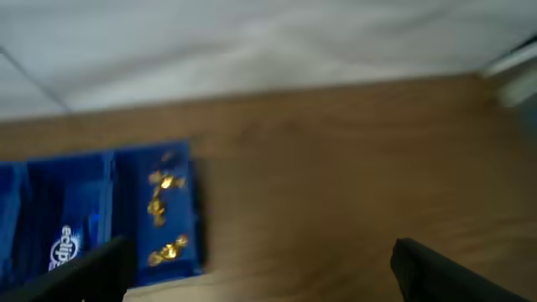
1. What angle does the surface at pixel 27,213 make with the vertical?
About 0 degrees
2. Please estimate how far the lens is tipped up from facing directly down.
About 26 degrees
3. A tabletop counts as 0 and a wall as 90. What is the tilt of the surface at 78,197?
About 1 degree
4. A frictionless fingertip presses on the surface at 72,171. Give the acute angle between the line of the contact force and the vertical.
About 88 degrees
